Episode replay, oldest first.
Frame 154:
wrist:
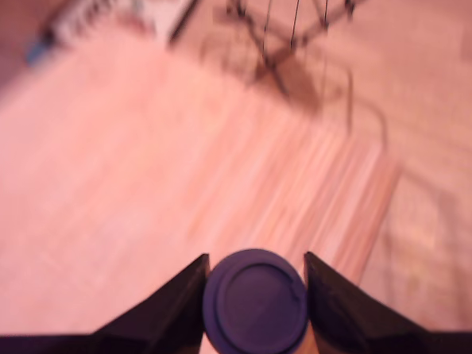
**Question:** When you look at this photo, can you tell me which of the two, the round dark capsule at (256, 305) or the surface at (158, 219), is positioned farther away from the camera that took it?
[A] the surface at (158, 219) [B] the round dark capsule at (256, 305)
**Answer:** A

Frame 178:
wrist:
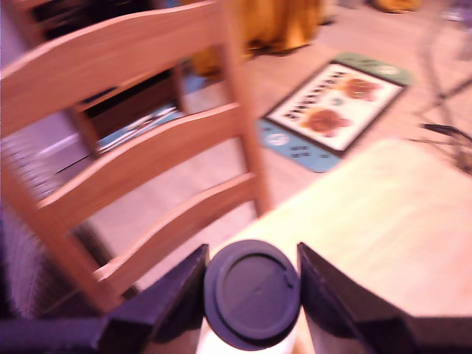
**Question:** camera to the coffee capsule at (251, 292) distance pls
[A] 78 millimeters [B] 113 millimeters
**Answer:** B

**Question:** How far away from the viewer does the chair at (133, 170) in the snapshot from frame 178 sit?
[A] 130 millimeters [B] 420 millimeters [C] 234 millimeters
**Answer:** B

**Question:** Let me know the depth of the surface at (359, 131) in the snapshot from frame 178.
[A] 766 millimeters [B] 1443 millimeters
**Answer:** B

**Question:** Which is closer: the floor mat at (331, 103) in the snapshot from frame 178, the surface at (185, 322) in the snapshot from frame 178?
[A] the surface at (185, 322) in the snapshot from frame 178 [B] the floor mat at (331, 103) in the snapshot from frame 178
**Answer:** A

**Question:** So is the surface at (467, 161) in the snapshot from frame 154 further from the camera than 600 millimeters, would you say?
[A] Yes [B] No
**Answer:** A

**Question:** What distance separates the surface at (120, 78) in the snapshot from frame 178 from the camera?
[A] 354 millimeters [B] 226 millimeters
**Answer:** A

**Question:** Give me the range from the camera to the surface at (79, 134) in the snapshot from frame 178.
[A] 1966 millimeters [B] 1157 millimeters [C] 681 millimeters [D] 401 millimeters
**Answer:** B

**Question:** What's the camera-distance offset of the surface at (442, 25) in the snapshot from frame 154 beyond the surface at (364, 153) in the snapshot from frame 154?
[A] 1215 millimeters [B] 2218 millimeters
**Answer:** A

